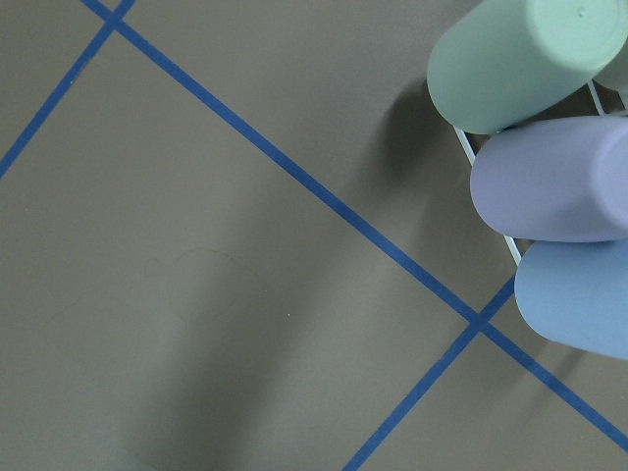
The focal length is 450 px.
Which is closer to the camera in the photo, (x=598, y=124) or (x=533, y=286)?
(x=598, y=124)

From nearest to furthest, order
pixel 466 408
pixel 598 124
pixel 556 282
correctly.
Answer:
pixel 598 124, pixel 556 282, pixel 466 408

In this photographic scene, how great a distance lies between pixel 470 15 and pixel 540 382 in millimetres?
284

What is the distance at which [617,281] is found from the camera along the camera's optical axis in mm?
230

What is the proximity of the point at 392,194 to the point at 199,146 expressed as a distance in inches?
6.58

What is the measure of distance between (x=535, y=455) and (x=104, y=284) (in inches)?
15.32

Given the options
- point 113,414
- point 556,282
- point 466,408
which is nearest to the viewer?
point 556,282

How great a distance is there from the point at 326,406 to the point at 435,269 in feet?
0.482

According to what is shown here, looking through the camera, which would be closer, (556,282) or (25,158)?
(556,282)

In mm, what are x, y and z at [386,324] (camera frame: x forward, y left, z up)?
(375, -60, -75)

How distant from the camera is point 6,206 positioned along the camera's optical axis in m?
0.398

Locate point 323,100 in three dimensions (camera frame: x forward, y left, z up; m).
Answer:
(0.373, -0.008, 0.110)

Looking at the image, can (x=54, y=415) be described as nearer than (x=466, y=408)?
No

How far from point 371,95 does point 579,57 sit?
17.9 centimetres

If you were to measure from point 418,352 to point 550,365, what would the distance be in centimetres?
10.6

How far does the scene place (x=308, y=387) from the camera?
382 millimetres

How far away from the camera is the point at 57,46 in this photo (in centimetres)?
39.0

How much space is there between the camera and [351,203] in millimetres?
374

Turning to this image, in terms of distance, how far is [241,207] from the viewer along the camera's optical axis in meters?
0.382

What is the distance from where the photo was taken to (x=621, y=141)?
0.207 metres

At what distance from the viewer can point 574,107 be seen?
35.3 cm

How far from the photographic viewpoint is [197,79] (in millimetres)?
381

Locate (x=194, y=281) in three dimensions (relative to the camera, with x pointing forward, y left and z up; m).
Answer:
(0.387, 0.102, -0.040)
